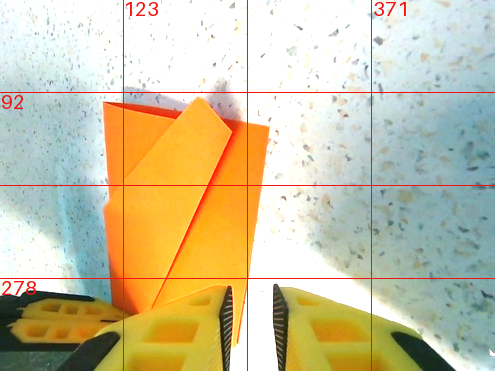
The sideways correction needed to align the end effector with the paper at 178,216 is 3 centimeters left.
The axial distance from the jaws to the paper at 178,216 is 5 centimeters.
